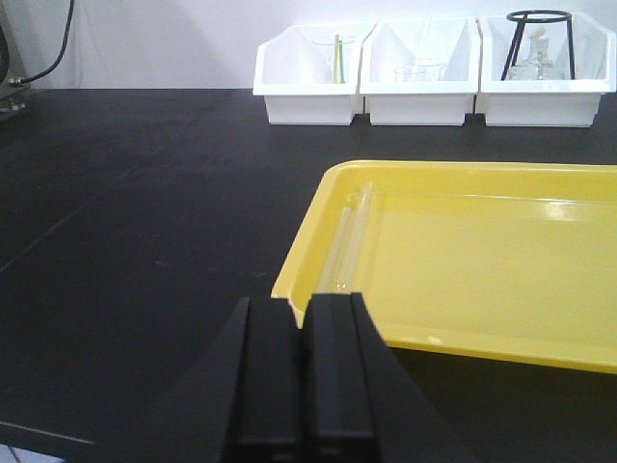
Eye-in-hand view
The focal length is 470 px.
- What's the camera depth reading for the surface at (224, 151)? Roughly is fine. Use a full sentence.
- The distance from the camera to the surface at (224, 151) is 66 cm.
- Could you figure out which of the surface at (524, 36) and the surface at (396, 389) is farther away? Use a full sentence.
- Of the surface at (524, 36) and the surface at (396, 389), the one farther from the camera is the surface at (524, 36).
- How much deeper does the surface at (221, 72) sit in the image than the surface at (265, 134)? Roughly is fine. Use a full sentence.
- The front-to-back separation from the surface at (265, 134) back to the surface at (221, 72) is 24 cm.
